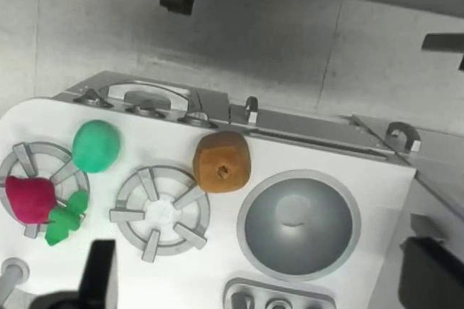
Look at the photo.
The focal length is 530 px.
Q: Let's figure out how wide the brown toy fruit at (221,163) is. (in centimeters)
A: roughly 7.6 cm
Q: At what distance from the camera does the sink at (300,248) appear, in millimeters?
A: Around 735 mm.
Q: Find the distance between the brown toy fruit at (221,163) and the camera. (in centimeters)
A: The brown toy fruit at (221,163) sits about 64.6 cm away.
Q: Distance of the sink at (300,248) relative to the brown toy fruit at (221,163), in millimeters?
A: Straight line: 186 mm.
